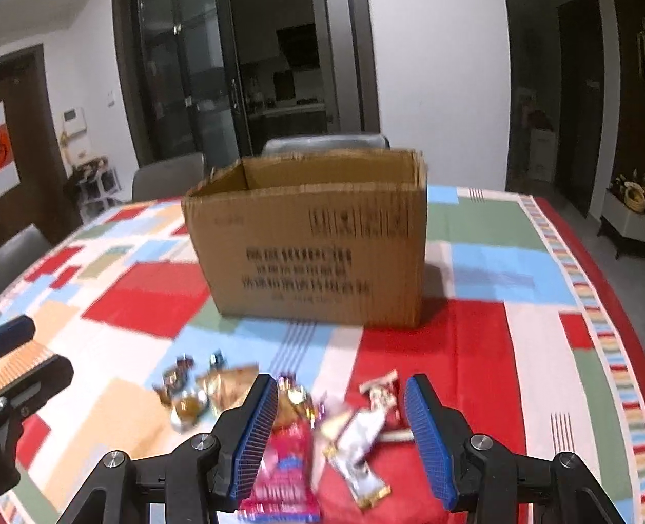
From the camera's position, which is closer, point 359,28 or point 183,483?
point 183,483

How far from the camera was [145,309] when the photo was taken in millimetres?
412

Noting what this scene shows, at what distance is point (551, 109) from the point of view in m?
2.44

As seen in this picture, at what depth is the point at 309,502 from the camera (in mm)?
168

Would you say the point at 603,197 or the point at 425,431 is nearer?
the point at 425,431

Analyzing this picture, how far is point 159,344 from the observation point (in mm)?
342

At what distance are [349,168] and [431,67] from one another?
3.725ft

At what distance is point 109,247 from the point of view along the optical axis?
0.68m

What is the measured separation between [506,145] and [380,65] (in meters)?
0.66

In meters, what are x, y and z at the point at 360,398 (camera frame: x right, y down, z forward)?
(0.032, 0.116, 0.251)

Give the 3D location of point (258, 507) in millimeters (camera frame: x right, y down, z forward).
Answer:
(-46, 162, 162)

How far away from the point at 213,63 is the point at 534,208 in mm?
1735

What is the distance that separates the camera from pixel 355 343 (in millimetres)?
308

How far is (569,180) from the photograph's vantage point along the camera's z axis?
7.796 ft

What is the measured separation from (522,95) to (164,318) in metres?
3.90

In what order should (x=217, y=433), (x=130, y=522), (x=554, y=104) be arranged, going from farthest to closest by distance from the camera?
1. (x=554, y=104)
2. (x=217, y=433)
3. (x=130, y=522)

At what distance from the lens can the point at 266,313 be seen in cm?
34.7
